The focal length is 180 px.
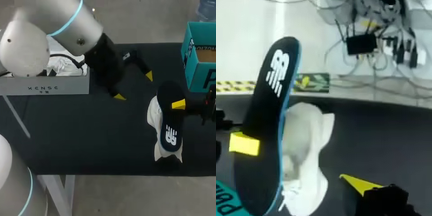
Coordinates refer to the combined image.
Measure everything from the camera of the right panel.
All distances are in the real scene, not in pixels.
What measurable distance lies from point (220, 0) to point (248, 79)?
4.979 ft

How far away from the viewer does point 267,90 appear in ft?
0.715

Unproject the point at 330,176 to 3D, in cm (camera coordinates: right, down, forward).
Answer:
(2.2, 16.9, 41.7)

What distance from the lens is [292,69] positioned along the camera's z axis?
0.668 feet

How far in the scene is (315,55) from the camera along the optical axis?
1.286 m

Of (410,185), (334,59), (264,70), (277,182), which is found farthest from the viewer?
(334,59)

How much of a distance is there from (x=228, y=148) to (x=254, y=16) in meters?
1.583

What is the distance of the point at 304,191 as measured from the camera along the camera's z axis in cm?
35.3

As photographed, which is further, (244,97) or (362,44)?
(362,44)

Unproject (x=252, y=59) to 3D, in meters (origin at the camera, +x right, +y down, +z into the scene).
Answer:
(-0.672, -0.478, 1.542)

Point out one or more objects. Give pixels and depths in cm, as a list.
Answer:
- insole [269, 115]: 21.3 cm
- white shoe [309, 157]: 33.9 cm

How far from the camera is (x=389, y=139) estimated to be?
0.377 meters

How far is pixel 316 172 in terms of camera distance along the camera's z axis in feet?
1.206

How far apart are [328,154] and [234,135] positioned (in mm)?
265

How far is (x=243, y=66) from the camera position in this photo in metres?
1.580

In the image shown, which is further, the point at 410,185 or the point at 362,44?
the point at 362,44

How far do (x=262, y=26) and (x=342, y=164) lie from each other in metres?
1.604

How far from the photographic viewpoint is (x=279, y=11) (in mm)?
1464
